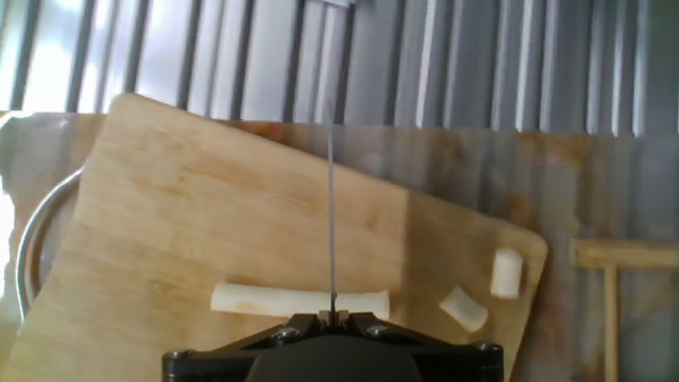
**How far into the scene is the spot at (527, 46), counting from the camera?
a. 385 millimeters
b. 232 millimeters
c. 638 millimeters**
a

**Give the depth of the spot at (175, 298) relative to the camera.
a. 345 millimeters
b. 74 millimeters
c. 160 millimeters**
a

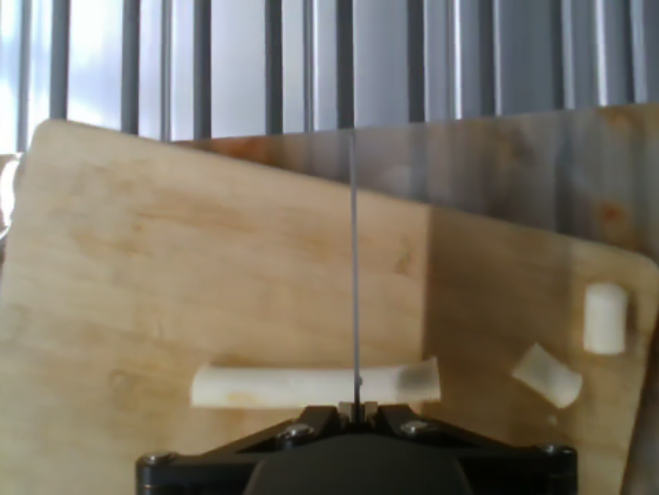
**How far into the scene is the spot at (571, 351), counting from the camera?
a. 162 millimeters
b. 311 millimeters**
b

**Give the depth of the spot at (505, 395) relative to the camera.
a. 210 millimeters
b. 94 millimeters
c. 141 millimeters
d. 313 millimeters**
d

